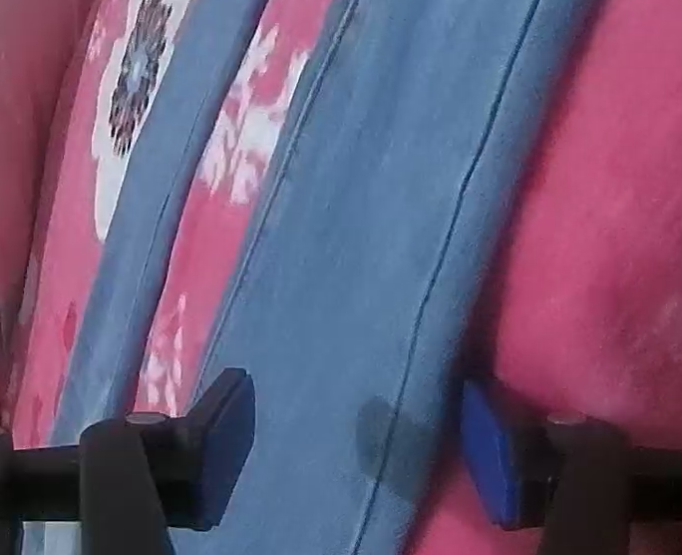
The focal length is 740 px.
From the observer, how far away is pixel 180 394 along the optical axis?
0.338m

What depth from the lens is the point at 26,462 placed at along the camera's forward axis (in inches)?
3.55

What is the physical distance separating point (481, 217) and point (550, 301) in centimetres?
2.6

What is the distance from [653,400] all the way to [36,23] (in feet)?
2.507

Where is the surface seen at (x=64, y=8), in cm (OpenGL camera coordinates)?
(-30.5, 28.8, -73.7)

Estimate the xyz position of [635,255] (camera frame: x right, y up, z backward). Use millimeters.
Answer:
(51, 3, -123)

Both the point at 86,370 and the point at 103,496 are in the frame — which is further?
the point at 86,370

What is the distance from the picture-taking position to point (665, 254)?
0.391 ft

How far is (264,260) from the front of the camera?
0.264 metres

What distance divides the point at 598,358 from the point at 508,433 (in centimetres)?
3.5

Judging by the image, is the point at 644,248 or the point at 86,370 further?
the point at 86,370

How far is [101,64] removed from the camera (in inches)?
26.53

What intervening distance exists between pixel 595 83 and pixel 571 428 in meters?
0.070

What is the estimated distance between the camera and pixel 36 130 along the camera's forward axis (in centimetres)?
77.9

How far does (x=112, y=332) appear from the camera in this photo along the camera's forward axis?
0.440 meters

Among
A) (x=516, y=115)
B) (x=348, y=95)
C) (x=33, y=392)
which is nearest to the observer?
(x=516, y=115)

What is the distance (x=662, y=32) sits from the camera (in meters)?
0.121

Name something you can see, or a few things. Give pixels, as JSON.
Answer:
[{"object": "jeans", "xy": [444, 124]}]
